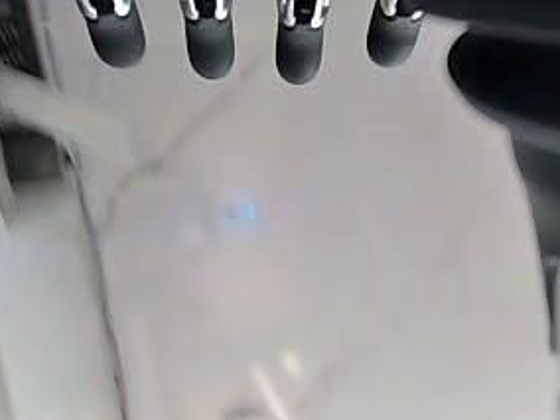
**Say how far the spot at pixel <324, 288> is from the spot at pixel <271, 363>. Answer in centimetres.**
~12.4 cm

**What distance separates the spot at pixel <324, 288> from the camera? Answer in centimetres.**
~82.3 cm

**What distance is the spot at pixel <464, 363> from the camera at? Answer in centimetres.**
~85.2 cm

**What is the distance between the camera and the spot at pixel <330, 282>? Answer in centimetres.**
~82.3 cm

